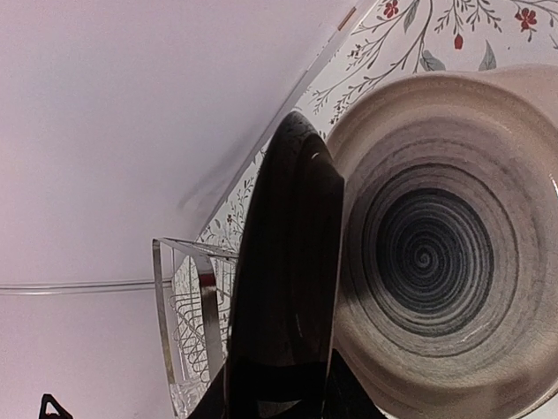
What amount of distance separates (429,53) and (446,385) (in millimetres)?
202

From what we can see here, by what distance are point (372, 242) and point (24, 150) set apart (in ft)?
1.339

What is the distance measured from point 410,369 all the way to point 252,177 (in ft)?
0.988

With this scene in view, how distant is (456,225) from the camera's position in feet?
0.411

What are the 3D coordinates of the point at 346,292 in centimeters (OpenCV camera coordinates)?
(4.5, 5.5, 19.1)

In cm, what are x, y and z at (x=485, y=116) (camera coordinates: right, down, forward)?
(8.5, -3.8, 10.0)

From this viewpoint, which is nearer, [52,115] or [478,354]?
[478,354]

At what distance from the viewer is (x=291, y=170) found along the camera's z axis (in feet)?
0.230

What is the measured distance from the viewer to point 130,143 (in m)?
0.345

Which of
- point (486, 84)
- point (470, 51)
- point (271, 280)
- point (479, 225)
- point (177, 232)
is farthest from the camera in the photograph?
point (177, 232)

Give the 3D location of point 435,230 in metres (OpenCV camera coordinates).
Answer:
(0.078, 0.010, 0.137)

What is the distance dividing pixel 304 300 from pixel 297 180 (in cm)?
2.8

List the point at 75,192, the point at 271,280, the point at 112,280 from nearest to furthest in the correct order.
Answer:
1. the point at 271,280
2. the point at 75,192
3. the point at 112,280

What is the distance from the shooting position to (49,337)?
0.717 meters

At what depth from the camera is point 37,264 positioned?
616 mm

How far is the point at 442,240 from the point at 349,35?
0.196 m

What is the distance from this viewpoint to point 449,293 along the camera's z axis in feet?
0.421

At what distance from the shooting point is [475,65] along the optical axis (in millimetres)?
139

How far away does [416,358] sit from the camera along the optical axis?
0.460ft

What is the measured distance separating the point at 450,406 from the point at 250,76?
1.076 feet

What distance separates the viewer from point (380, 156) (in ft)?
0.539

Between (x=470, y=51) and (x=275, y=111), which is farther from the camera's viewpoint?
(x=275, y=111)
